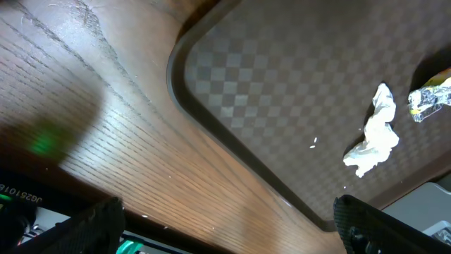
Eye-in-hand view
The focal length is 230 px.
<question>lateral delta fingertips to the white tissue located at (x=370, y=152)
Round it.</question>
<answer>Right by 18 cm</answer>
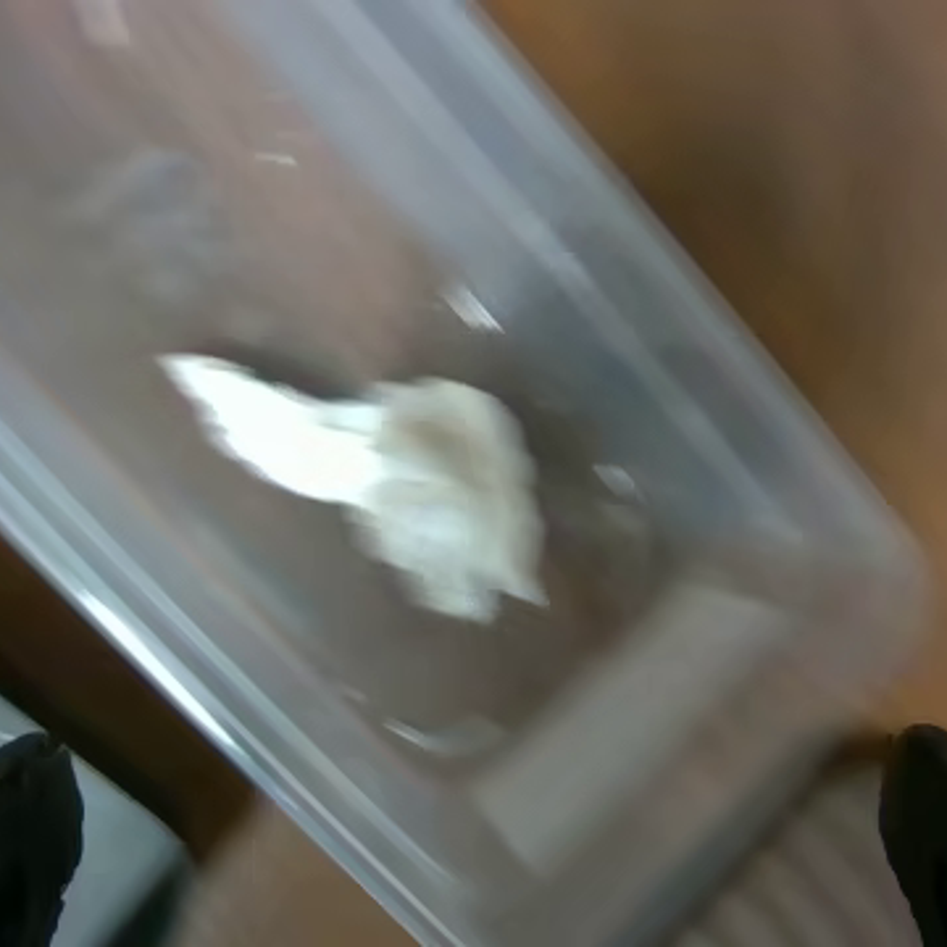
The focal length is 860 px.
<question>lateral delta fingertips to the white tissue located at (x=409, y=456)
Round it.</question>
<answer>Left by 2 cm</answer>
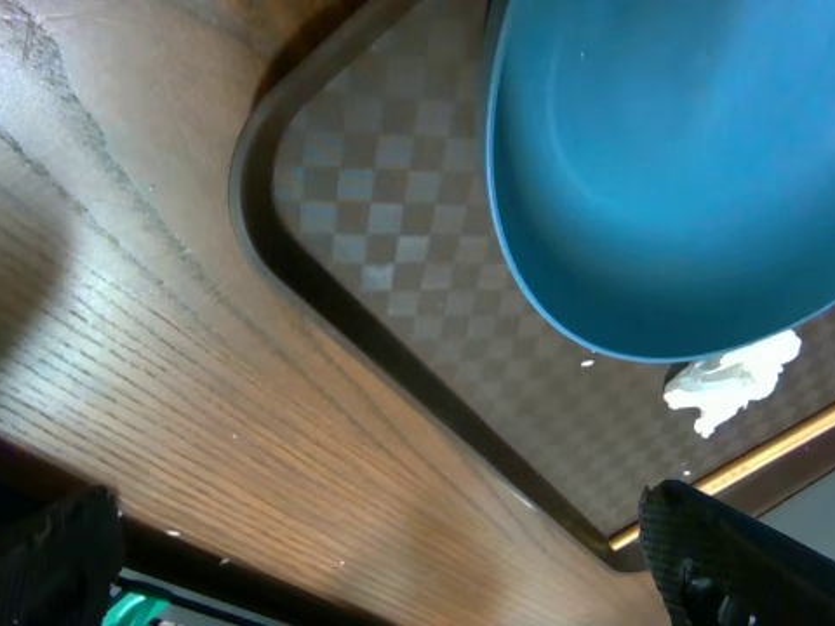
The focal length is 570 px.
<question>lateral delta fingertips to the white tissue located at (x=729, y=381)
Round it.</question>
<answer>Right by 18 cm</answer>
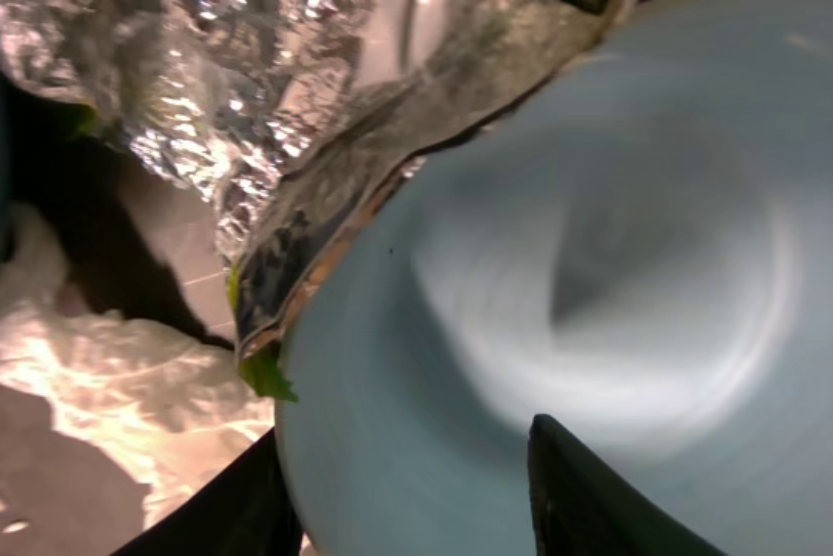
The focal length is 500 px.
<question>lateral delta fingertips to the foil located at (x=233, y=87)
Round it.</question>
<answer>Left by 3 cm</answer>
